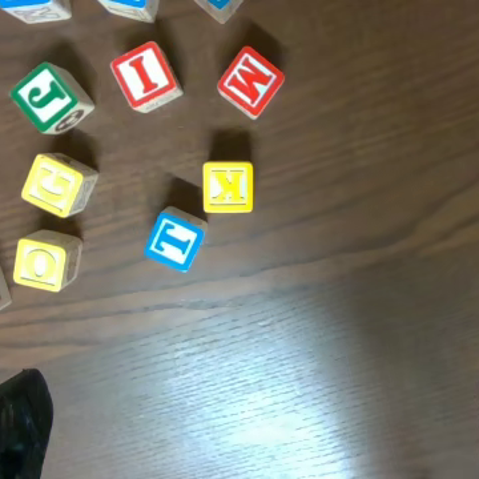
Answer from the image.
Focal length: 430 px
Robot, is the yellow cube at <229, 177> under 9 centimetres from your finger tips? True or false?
false
